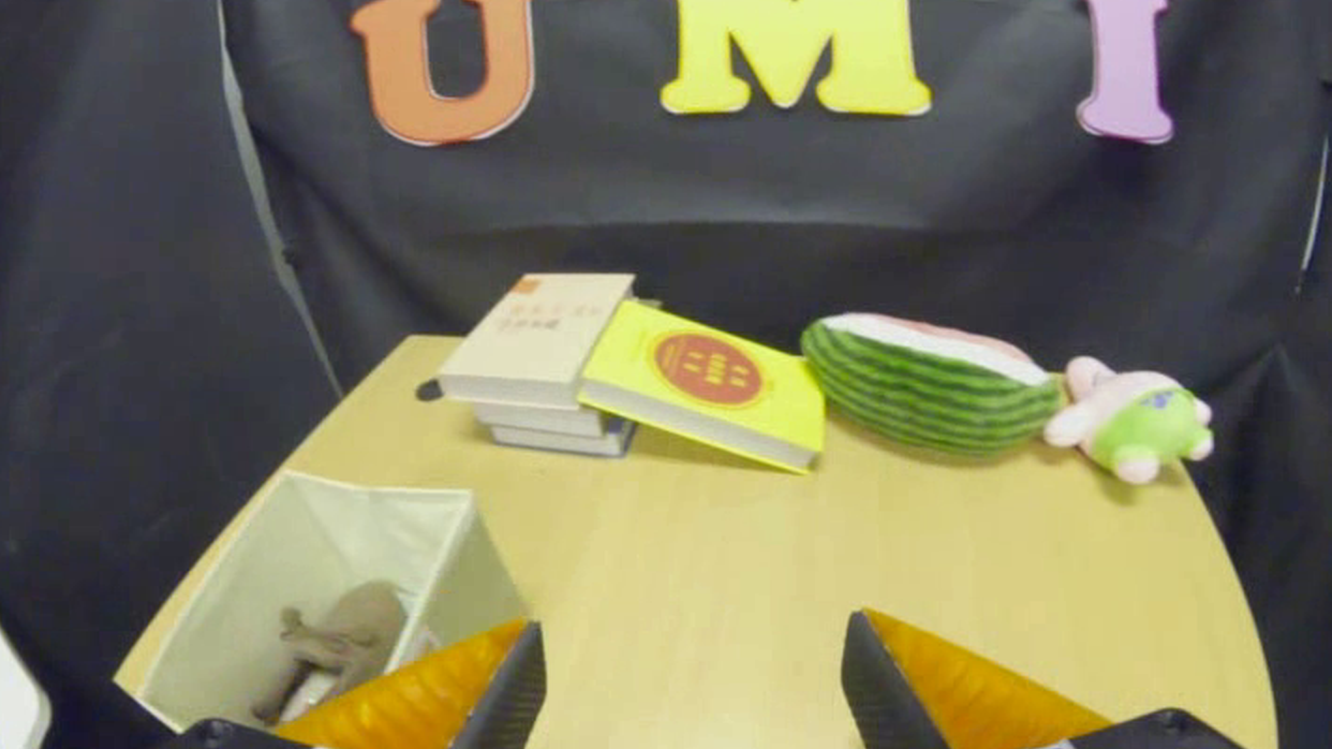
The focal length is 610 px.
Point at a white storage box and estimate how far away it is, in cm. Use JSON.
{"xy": [323, 598], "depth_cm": 45.7}
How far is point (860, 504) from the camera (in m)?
0.61
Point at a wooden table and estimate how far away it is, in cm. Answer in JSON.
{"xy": [744, 602], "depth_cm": 51.4}
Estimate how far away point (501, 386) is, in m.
0.65
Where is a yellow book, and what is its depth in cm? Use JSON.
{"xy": [707, 386], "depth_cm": 67.1}
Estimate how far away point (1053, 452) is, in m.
0.65
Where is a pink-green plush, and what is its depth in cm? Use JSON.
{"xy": [1134, 420], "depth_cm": 55.0}
